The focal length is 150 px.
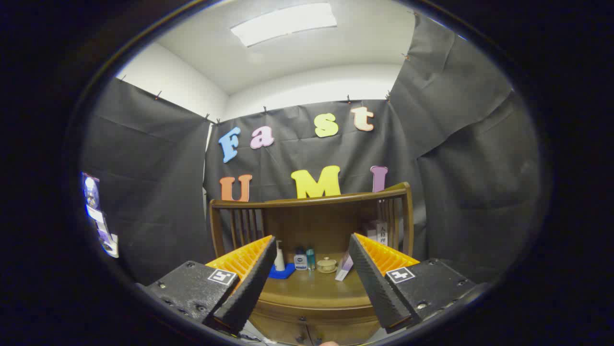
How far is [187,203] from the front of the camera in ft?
2.834

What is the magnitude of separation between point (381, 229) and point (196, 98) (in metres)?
2.535

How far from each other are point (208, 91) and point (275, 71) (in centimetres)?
110.6

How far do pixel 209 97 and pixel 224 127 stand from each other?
1.162 meters

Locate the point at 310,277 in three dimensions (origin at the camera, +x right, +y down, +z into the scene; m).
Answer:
(-0.005, 0.488, 0.509)

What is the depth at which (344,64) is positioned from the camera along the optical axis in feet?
5.584

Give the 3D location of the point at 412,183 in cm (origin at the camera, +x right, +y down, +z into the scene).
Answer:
(70.5, 6.5, 91.2)

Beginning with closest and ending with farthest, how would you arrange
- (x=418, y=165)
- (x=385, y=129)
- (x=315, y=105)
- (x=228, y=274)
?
(x=228, y=274) < (x=418, y=165) < (x=385, y=129) < (x=315, y=105)

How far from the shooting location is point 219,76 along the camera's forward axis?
5.364ft

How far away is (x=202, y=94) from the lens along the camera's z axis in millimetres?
1521

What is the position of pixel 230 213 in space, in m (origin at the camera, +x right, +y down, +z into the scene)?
(-0.290, 0.158, 0.486)

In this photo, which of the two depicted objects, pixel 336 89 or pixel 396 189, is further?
pixel 336 89

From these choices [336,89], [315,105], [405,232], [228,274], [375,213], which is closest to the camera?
[228,274]

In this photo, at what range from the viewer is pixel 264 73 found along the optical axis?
180.6 centimetres

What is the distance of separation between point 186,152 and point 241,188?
2.002 ft

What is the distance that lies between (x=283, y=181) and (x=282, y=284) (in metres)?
0.783

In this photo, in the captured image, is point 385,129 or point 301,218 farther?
point 385,129

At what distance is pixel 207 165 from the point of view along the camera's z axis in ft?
3.741

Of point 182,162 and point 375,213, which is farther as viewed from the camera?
point 182,162

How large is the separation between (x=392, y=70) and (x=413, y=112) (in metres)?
1.508

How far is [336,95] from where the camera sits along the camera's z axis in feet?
5.058

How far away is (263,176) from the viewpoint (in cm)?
109.3

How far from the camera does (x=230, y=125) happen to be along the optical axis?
128.1 cm
